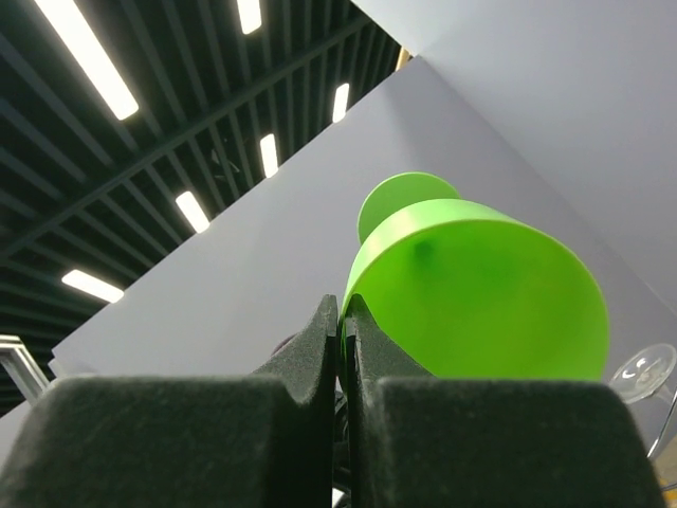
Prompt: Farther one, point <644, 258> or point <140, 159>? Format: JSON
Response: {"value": "point <140, 159>"}

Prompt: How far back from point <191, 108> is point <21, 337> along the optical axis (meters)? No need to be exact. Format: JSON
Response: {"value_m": 0.4}

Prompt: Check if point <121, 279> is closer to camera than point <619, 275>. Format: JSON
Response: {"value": false}

